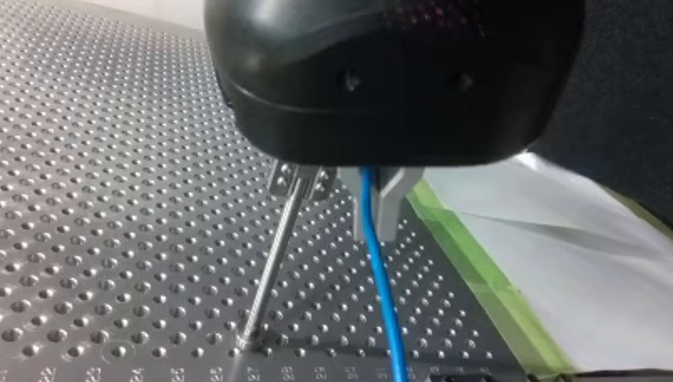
Does the photo show a thin upright metal post? Return JSON. Answer: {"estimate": true}
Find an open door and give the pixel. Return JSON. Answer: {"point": null}
At what distance from the camera does the surface at (548, 322) appear? Use metres. Return JSON. Answer: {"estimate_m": 0.417}
